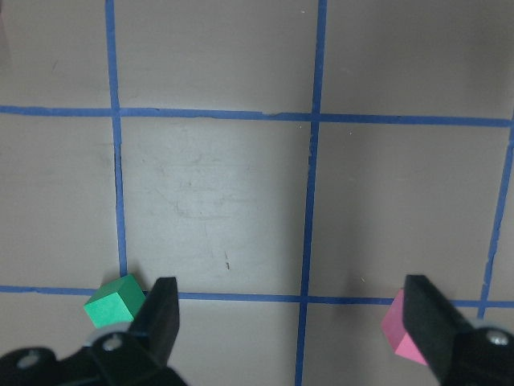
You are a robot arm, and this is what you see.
**Is the pink cube at (400, 341) higher or lower than the gripper's aim point in the wrist camera, and by what distance?**
Target offset 19.8cm down.

**Determine the axial distance between the fingertips and the pink cube at (400, 341).**
Still 26.1cm.

**Give the lateral move that would center the gripper on the pink cube at (400, 341).**
It comes to 14.7cm right.

